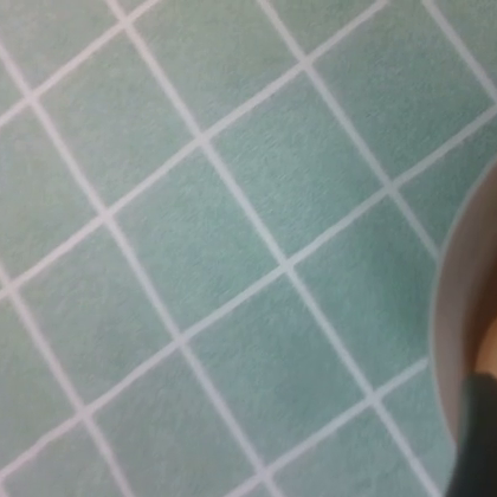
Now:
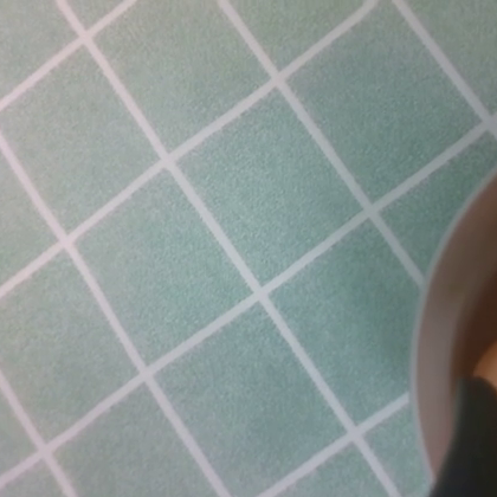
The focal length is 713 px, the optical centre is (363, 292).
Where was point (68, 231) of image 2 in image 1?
[107, 205]
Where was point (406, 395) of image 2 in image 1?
[421, 362]
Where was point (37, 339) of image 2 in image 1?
[78, 307]
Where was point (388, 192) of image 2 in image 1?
[408, 170]
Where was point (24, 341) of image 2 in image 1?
[66, 309]
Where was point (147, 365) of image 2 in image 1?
[181, 332]
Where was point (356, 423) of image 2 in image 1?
[374, 387]
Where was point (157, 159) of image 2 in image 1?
[192, 138]
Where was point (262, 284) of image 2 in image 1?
[287, 257]
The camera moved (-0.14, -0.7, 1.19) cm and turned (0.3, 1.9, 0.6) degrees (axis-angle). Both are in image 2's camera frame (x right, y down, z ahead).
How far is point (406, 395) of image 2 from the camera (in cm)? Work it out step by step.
Match in image 1: (421, 362)
Lens distortion: small
Without the rotation = (421, 362) rotated by (-0.3, -1.9, -0.6) degrees = (398, 365)
Disparity in y = 365 - 395 = -30 px
Pixels from centre = 365 - 292 = 73 px
Depth = (focal length × move down - pixels from centre × move ahead) / disparity = (713 × (-0.7) - 73 × 1.19) / (-30) = (-499.1 - 86.87) / (-30) = -585.97 / (-30) = 19.5 cm
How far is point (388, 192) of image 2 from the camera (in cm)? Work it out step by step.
Match in image 1: (408, 170)
Lens distortion: small
Without the rotation = (408, 170) rotated by (-0.3, -1.9, -0.6) degrees = (383, 174)
Disparity in y = 174 - 192 = -18 px
Pixels from centre = 174 - 292 = -118 px
Depth = (focal length × move down - pixels from centre × move ahead) / disparity = (713 × (-0.7) - (-118) × 1.19) / (-18) = (-499.1 - (-140.42)) / (-18) = -358.68 / (-18) = 19.9 cm
